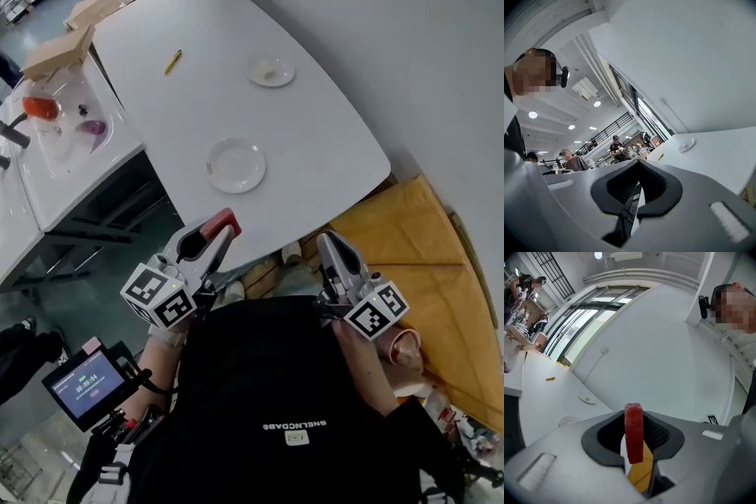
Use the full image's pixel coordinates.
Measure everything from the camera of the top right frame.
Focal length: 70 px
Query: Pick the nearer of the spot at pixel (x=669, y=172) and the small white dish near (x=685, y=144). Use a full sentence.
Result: Comparing the spot at pixel (x=669, y=172) with the small white dish near (x=685, y=144), the nearer to the camera is the spot at pixel (x=669, y=172).
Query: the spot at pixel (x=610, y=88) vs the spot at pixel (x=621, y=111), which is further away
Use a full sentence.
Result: Comparing how far the spot at pixel (x=610, y=88) and the spot at pixel (x=621, y=111) are from the camera, the farther is the spot at pixel (x=621, y=111).
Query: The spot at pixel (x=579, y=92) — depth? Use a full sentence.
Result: The spot at pixel (x=579, y=92) lies at roughly 151.4in from the camera.
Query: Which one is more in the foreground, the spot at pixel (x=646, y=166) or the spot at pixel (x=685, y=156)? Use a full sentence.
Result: Between the spot at pixel (x=646, y=166) and the spot at pixel (x=685, y=156), the one that comes first in depth is the spot at pixel (x=646, y=166).
